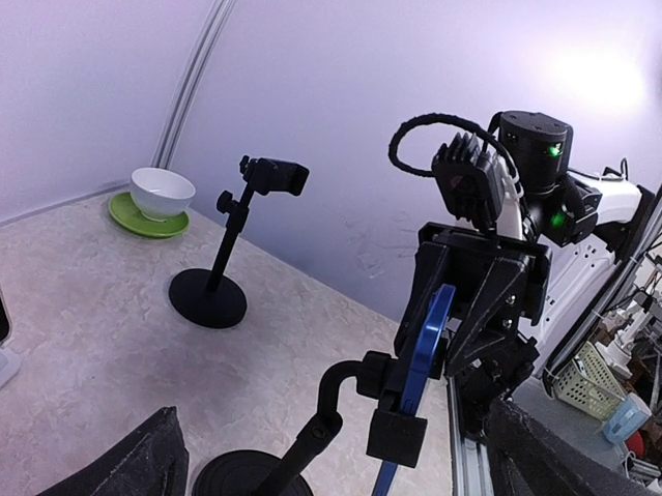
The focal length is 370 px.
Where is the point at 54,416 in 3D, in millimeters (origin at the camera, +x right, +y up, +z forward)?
(-245, -149, 235)

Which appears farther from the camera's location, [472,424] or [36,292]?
[472,424]

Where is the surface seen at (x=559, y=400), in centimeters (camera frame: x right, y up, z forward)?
(52.8, -35.1, 67.9)

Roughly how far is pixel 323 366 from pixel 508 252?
334 millimetres

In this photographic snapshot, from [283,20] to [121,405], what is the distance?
703mm

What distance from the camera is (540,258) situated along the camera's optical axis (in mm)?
216

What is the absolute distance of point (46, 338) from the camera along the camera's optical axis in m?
0.295

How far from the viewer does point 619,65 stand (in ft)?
1.657

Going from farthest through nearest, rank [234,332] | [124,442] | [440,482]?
[234,332] > [440,482] > [124,442]

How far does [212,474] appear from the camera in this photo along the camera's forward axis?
0.270 m

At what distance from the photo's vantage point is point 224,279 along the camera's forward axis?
1.727ft

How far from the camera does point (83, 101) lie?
1.511ft

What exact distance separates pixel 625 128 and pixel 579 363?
594 mm

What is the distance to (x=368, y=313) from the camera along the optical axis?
26.42 inches

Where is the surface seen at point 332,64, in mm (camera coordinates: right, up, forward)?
(2, 351, 643)

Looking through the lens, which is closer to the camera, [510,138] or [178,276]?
[510,138]

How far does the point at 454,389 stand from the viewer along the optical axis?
56.2 centimetres

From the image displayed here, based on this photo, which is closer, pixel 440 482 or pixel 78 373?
pixel 78 373

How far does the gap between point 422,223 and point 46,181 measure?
0.689m

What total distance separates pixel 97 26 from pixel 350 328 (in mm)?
634

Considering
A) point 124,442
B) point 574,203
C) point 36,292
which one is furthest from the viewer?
point 36,292

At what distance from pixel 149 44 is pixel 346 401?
2.171 feet

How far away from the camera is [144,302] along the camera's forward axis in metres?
0.424
